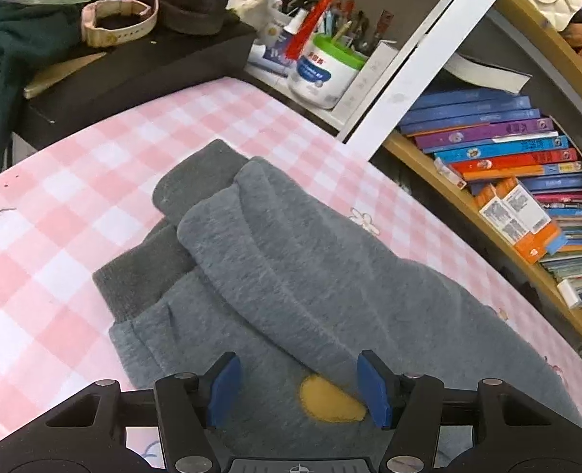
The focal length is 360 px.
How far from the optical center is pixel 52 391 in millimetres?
126

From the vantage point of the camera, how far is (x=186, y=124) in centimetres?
32.6

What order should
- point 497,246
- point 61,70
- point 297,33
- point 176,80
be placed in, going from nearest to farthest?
point 61,70, point 176,80, point 297,33, point 497,246

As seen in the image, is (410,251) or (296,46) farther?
(296,46)

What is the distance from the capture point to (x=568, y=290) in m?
0.509

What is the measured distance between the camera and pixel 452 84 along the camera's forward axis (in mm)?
480

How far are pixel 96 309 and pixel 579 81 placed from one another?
0.621 metres

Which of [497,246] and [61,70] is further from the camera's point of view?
[497,246]

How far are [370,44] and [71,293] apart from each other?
24.49 inches

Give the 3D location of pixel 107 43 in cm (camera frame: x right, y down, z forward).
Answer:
(-19.2, -20.7, 30.4)

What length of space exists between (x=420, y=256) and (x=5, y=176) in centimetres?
39.5

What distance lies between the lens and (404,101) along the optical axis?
42.9 cm

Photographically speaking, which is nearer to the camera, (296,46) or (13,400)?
(13,400)

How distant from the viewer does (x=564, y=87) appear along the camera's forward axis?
0.431 m

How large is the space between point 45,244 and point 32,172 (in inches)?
2.59

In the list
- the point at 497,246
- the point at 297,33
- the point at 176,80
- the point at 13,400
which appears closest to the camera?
the point at 13,400

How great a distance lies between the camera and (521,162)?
0.487m

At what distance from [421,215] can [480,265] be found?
11.9 cm

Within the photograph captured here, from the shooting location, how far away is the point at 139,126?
0.289 metres

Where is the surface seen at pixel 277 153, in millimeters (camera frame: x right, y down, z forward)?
(-14, -88, 374)

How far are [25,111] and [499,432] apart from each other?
0.353 m

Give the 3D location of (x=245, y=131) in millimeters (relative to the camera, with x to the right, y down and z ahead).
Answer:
(-49, -113, 372)

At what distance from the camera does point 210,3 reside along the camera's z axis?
34.4 centimetres
